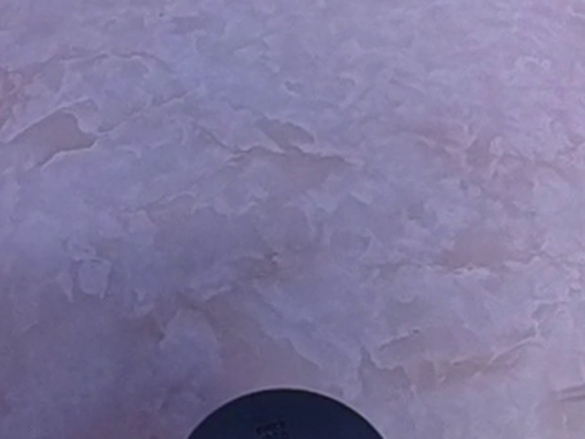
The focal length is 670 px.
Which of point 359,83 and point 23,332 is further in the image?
point 359,83

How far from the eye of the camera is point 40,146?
304 millimetres

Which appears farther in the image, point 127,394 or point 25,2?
point 25,2

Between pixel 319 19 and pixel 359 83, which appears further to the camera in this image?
pixel 319 19

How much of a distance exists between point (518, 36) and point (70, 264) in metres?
0.28

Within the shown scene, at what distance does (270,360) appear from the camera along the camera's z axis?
0.26 m

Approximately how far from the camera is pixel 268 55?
346 millimetres

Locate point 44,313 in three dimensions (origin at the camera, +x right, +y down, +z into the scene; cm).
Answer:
(-10.3, 3.8, 26.1)

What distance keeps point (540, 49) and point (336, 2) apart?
0.413 ft

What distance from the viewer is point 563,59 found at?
371mm

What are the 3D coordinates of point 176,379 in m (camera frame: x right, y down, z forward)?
(-0.046, 0.062, 0.253)

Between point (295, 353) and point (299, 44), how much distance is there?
173 millimetres

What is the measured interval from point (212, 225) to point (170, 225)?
1.8 centimetres

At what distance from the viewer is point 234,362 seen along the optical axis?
0.850 feet

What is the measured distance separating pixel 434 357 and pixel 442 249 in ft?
0.17

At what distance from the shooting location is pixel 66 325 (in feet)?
0.85

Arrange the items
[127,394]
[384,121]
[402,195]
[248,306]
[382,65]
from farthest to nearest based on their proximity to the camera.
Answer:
[382,65]
[384,121]
[402,195]
[248,306]
[127,394]

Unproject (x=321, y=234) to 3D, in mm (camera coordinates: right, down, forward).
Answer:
(13, 7, 293)

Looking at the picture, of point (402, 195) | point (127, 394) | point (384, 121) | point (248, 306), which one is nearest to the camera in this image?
point (127, 394)

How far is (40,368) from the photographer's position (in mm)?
249

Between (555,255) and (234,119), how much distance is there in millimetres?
167

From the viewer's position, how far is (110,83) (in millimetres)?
326

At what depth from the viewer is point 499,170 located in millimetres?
322
